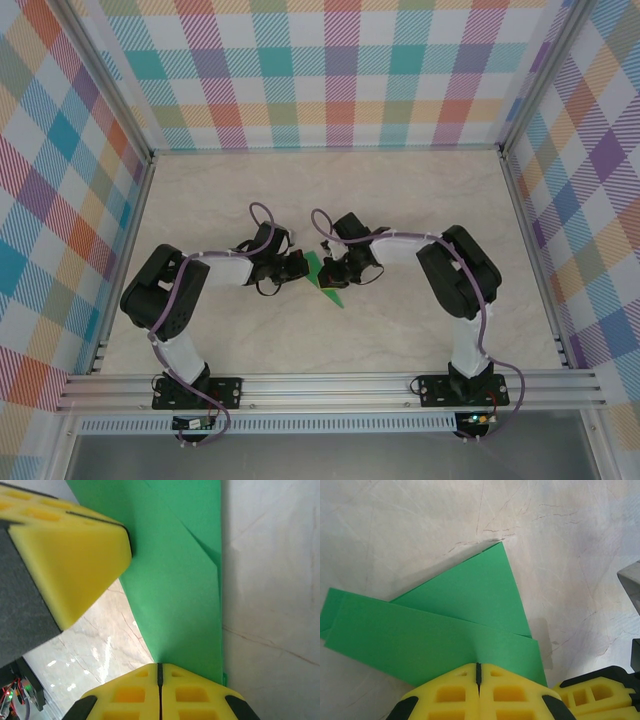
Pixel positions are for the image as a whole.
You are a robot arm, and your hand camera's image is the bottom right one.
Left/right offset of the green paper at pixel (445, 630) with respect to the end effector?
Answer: left by 0.5 in
